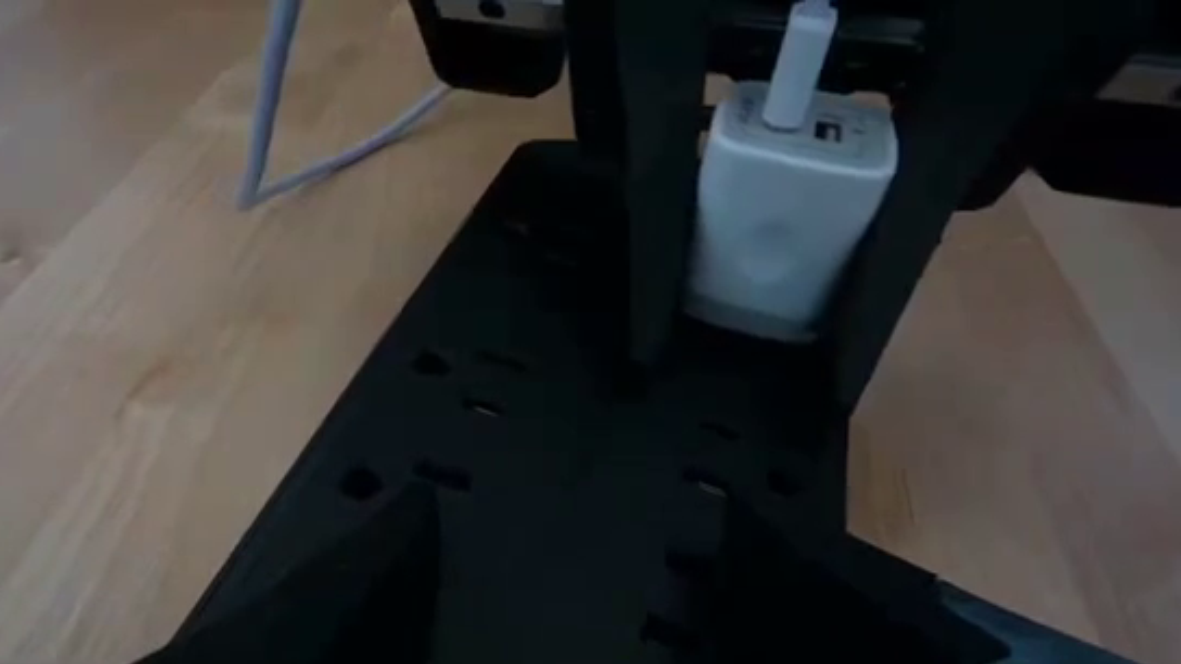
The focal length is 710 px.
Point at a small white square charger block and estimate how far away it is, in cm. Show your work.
Pixel: (782, 218)
Opposite edges: (771, 336), (808, 107)
Size in the image = √((808 − 771)² + (336 − 107)²) = 232 px
Actual size ≈ 3.6 cm
Depth = focal length × actual size ÷ size in the image = 710 × 3.6 ÷ 232 = 11.0 cm
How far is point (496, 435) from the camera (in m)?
0.110
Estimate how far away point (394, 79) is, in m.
0.213
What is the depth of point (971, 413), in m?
0.152
